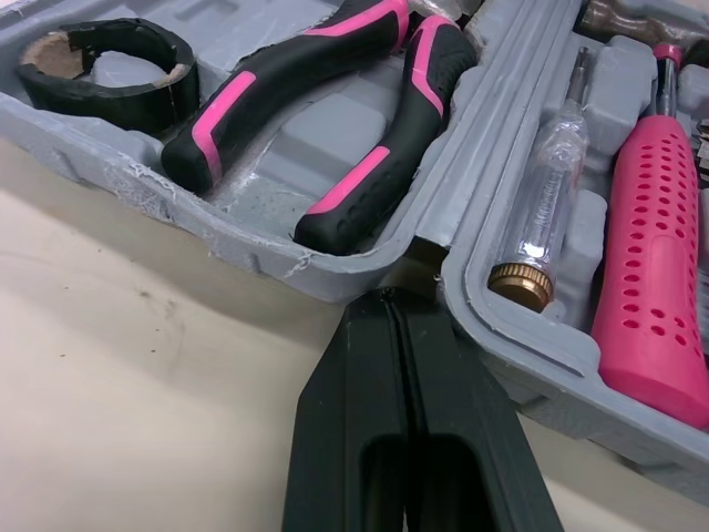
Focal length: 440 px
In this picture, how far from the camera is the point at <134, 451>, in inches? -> 3.3 in or so.
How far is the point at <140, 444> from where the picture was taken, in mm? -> Looks like 84 mm.
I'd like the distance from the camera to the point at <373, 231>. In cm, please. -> Looks like 10.1 cm.
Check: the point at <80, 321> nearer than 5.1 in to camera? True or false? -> true
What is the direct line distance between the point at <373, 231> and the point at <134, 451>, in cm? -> Best guess: 6.7 cm.
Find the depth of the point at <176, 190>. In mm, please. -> About 90 mm from the camera.
